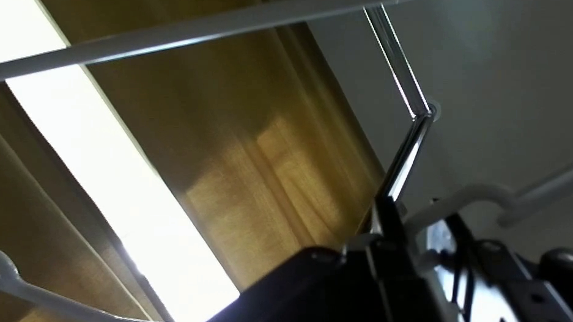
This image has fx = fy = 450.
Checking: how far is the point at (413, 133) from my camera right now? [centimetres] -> 56.0 centimetres
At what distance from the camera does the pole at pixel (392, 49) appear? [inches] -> 23.9 inches
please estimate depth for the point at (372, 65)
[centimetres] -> 200.4 centimetres
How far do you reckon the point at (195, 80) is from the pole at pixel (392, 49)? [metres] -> 0.862 metres
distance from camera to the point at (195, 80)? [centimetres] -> 136.1 centimetres
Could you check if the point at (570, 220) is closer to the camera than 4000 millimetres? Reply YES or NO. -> YES
